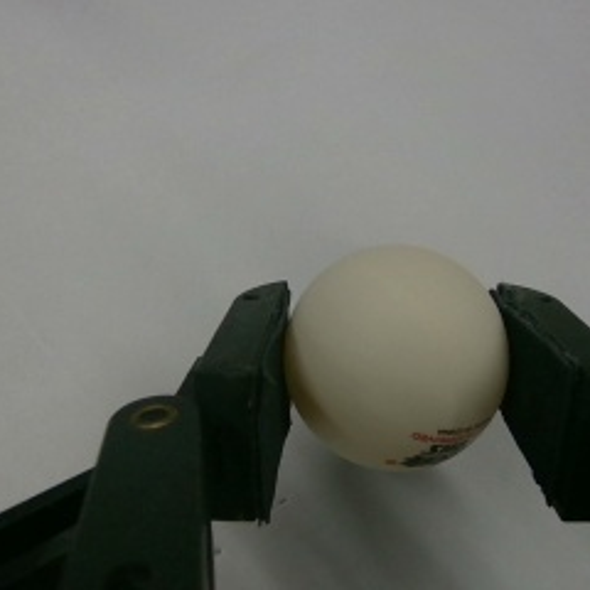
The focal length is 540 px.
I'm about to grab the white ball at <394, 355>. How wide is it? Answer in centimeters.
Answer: 3.5
